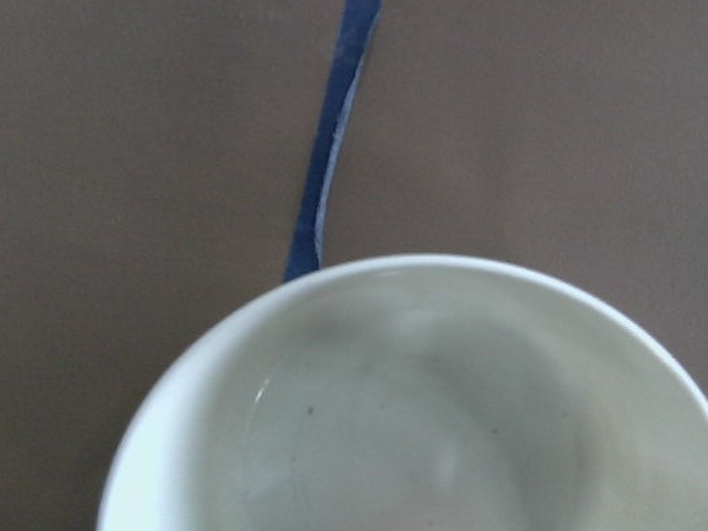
depth of the point at (190,511)
(in centimetres) Leave out the unit.
=> 16.2
Tell me the distance from the viewpoint to the point at (380,405). (in centimetres) Leave out the unit.
=> 16.9
Compute the depth of the point at (411,381) in camera coordinates. (in centimetres) Leave out the unit.
=> 16.8
Need depth of the point at (252,426) from the camera. (in centimetres) Leave out the unit.
=> 16.9
Can you tell if the point at (452,390) is more than 8cm away from the camera? True or false?
=> true
How much distance separates the camera from the point at (155,347)? (in centimetres) Leave out the unit.
=> 17.6
Guess how far the point at (644,262) is from the lens. (in centimetres) Leave out the unit.
=> 16.5
Give the 3D distance separating the point at (644,262) and the point at (380,405). (in centimetres) Leave out the unit.
=> 8.0
